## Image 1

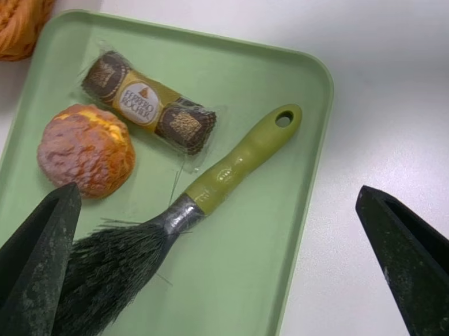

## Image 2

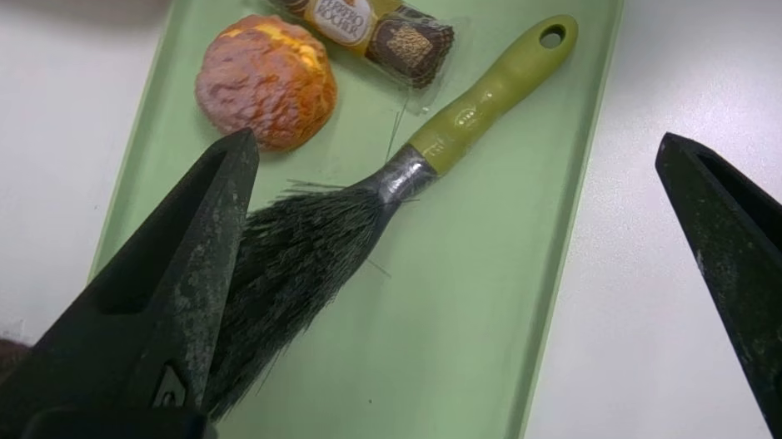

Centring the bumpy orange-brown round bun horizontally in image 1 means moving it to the right.
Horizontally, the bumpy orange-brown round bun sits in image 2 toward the left.
